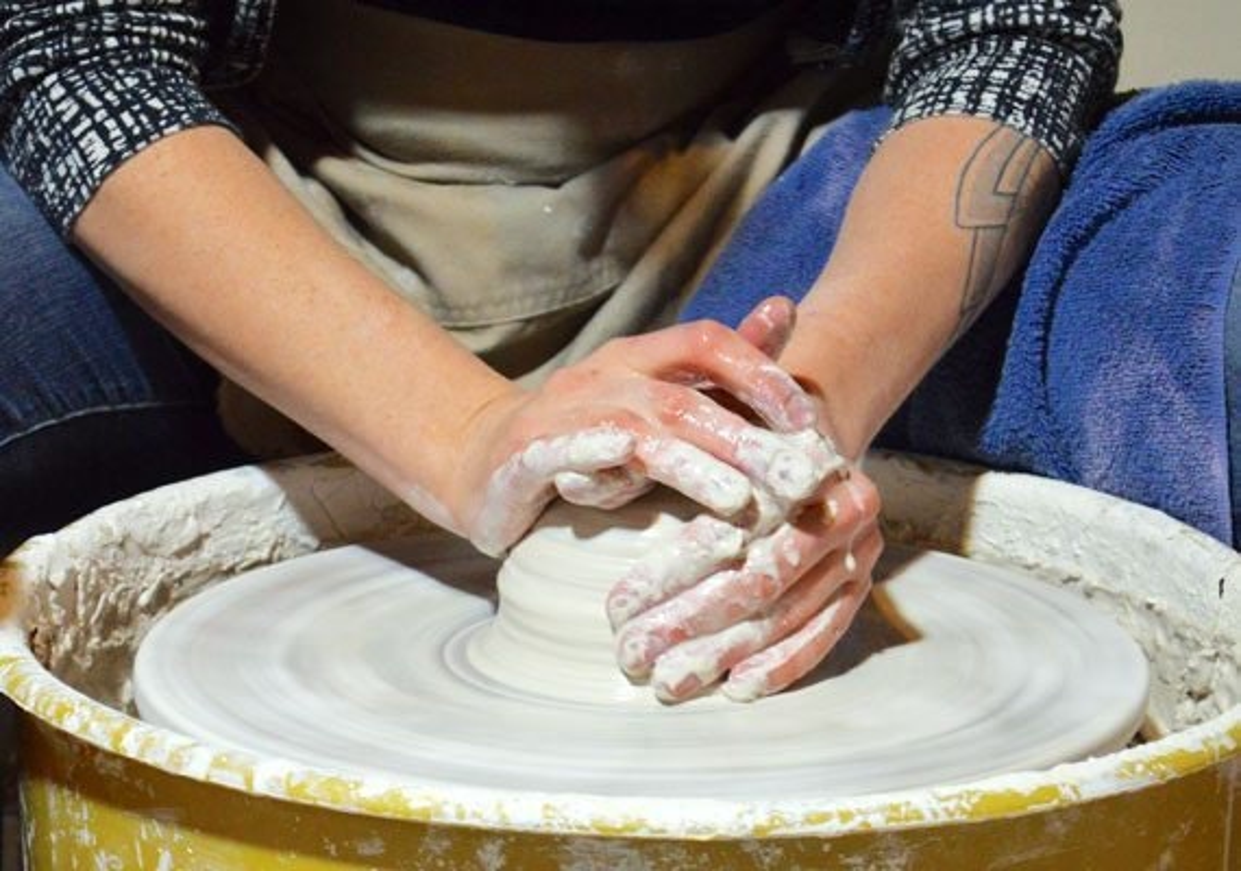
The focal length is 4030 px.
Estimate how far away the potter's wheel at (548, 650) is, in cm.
130.0
